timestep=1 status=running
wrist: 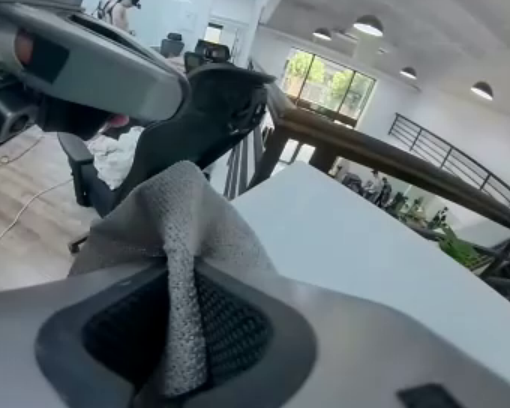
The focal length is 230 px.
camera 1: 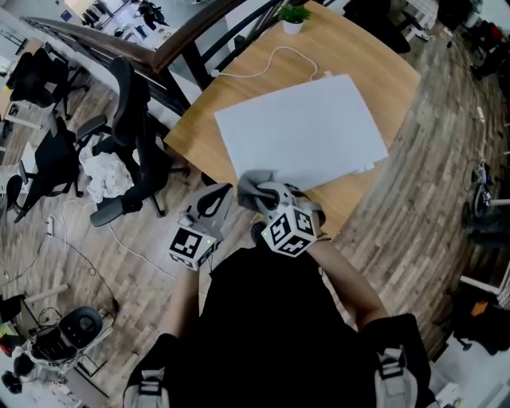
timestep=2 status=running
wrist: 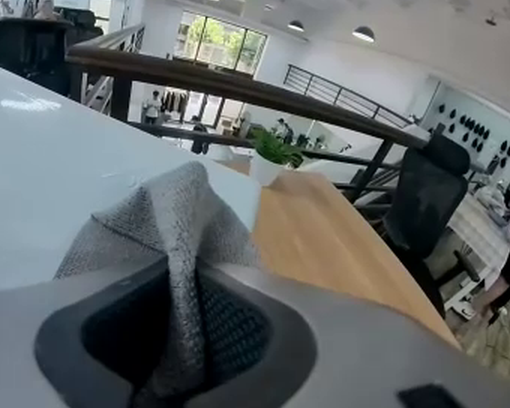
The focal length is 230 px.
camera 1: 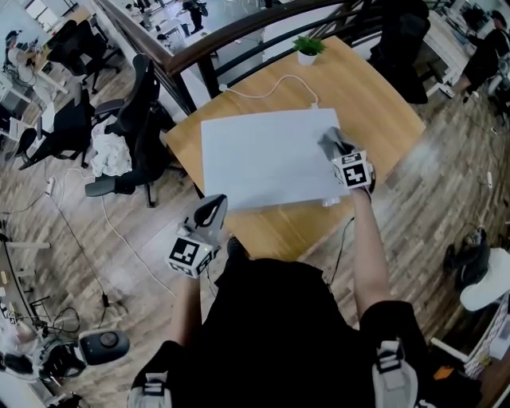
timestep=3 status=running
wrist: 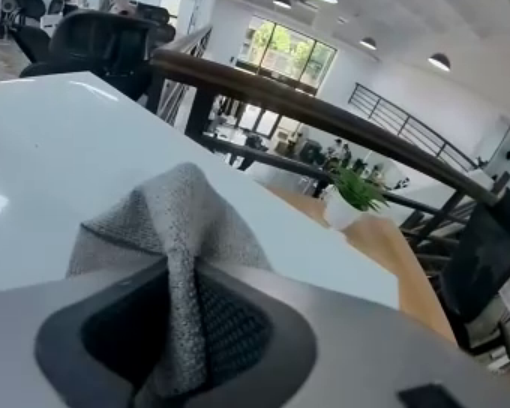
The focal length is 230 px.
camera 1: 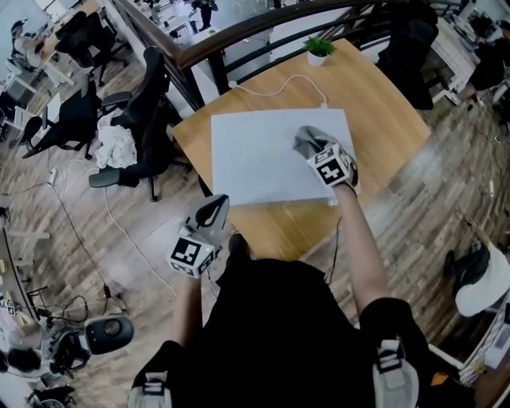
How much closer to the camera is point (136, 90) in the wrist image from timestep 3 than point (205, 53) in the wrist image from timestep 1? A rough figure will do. 1054 mm
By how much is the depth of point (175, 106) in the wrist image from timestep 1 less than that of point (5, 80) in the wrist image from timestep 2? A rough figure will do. 74 mm
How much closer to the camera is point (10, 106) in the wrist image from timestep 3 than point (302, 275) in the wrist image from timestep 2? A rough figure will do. 431 mm
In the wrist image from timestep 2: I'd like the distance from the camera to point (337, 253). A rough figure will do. 664 mm
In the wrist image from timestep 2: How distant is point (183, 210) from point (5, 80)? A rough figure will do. 371 mm
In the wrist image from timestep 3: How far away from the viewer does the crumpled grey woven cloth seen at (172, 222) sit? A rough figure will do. 99 mm
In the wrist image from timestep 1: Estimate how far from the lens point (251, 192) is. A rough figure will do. 221 mm
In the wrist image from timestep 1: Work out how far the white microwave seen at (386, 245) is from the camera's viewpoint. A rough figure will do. 246 mm
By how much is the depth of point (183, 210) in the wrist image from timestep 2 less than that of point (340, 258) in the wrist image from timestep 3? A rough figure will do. 102 mm
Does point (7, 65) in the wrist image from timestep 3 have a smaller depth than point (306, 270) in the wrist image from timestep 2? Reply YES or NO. NO
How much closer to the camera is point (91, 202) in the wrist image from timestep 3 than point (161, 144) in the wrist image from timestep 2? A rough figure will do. 59 mm
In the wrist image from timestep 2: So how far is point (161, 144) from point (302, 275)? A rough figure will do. 473 mm
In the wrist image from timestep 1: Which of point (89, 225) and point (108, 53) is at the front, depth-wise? Point (108, 53)
